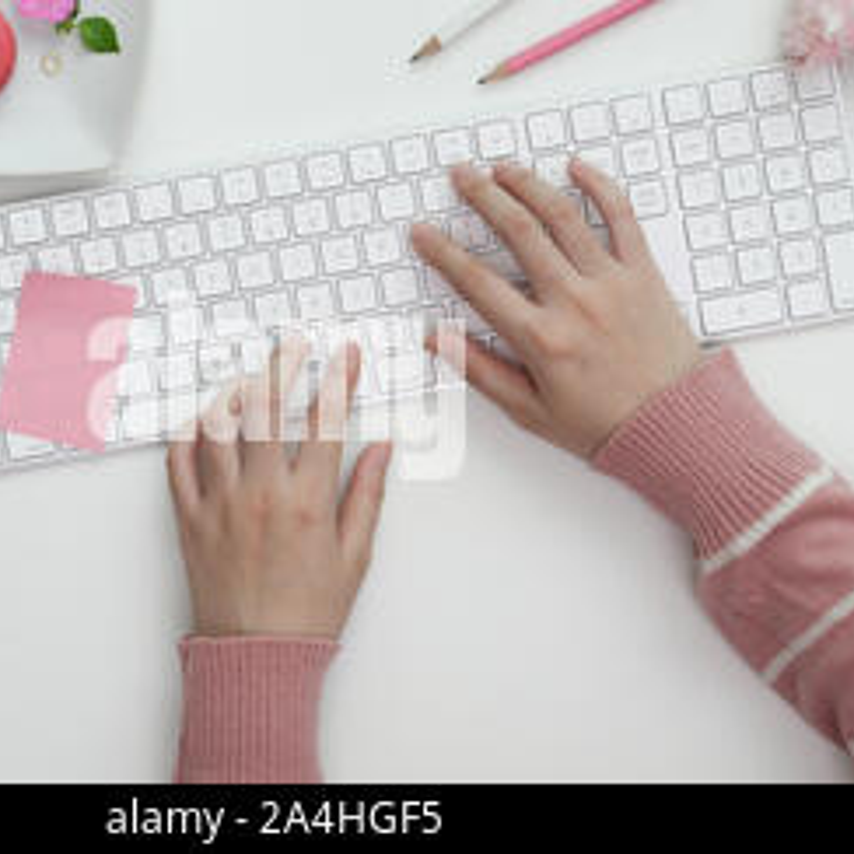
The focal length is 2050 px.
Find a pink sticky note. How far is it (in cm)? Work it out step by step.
Pixel: (64, 358)
Opposite edges: (47, 439), (85, 281)
Size in the image = √((85 - 47)² + (439 - 281)²) = 163 px
Actual size ≈ 7.1 cm
Distance = focal length · actual size / size in the image = 2050 · 7.1 / 163 = 89.3 cm
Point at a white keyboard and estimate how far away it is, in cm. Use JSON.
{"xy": [355, 257], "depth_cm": 89.4}
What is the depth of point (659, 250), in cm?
89.2
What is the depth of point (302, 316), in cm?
89.4
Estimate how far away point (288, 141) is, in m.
0.908
